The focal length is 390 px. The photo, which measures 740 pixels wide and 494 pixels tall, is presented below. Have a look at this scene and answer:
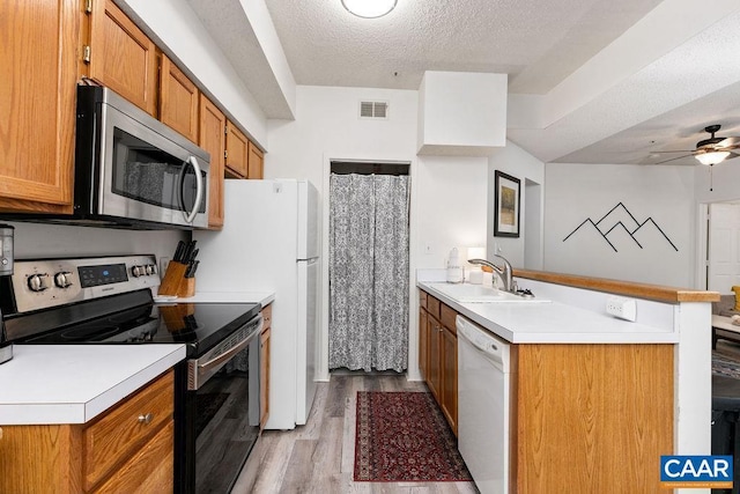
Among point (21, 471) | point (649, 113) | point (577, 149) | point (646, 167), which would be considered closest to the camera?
point (21, 471)

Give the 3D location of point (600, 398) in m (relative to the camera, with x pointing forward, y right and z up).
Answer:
(1.41, 0.85, -0.56)

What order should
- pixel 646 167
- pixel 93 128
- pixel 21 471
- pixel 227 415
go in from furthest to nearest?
pixel 646 167 → pixel 227 415 → pixel 93 128 → pixel 21 471

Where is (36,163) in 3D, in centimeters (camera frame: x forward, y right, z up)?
(101, -88, 22)

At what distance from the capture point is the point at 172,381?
1.17m

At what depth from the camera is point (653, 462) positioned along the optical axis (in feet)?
4.61

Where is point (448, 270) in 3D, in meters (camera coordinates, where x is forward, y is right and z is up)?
(3.38, 0.68, -0.20)

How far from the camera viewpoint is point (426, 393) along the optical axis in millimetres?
3119

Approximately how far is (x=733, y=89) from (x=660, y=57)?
91cm

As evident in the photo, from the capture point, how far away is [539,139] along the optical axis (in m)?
3.91

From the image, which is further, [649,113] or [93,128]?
[649,113]

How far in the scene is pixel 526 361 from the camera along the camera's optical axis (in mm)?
1401

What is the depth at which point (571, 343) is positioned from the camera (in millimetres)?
1407

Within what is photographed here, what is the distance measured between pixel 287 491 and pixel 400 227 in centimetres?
228

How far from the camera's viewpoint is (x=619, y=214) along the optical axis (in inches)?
199

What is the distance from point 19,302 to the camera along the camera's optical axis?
1.25 metres

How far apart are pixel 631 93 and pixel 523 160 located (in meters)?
1.71

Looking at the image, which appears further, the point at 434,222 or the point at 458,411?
the point at 434,222

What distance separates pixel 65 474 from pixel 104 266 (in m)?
1.18

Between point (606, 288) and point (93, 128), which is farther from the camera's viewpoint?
point (606, 288)

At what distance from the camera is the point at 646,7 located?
227cm

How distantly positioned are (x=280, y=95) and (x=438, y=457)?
2630mm

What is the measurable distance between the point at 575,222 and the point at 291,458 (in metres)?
4.44
